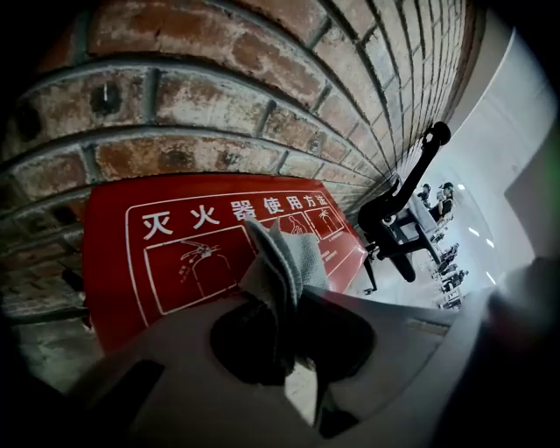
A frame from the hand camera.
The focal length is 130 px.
What depth does the camera see pixel (220,269) at? No need to be exact. 9 centimeters.
is pixel (172,204) nearer to camera compared to pixel (250,160)
Answer yes or no. Yes.
need distance pixel (250,160) to pixel (179,147)
No need to be exact. 9 centimeters.
From where this photo was taken, how far away is pixel (397,150)? No need to be exact. 47 centimeters.
Tell me how far it is between pixel (249,164) and pixel (220,269). No need to be exact. 15 centimeters.
Please tell me the depth of pixel (249,164) as seen from the camera. No need to be exact. 18 centimeters.
distance from camera to pixel (343,131)? No need to be exact. 21 centimeters.
